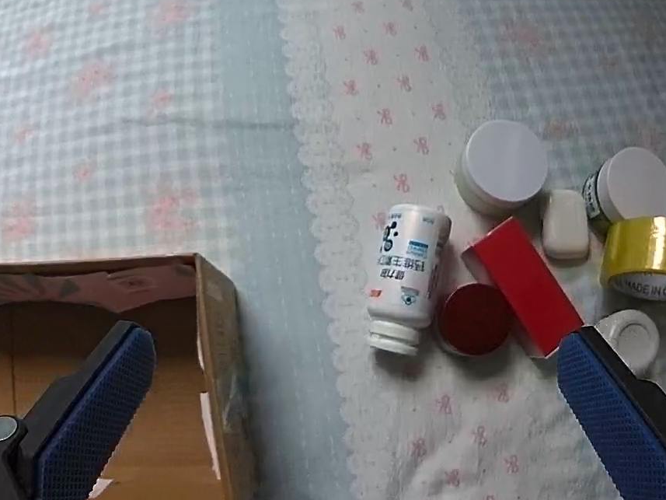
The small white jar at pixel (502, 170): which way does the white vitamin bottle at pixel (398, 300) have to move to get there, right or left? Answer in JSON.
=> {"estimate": "right"}
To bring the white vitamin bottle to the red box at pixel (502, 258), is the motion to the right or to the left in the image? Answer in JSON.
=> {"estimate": "right"}
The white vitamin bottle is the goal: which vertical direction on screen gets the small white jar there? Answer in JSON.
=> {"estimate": "down"}
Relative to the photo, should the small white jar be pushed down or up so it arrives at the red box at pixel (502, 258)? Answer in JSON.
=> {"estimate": "down"}
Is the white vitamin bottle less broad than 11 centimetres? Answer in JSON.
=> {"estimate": true}
